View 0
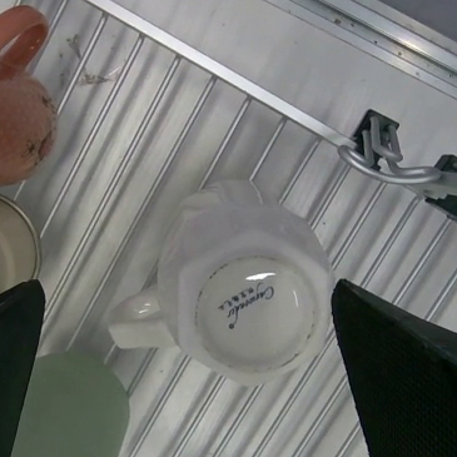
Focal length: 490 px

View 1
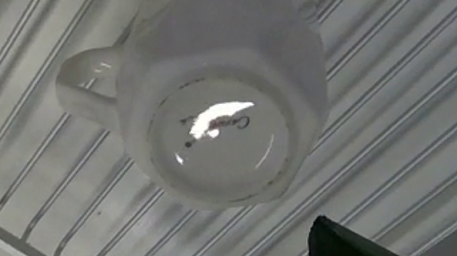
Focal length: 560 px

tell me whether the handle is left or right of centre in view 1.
Left
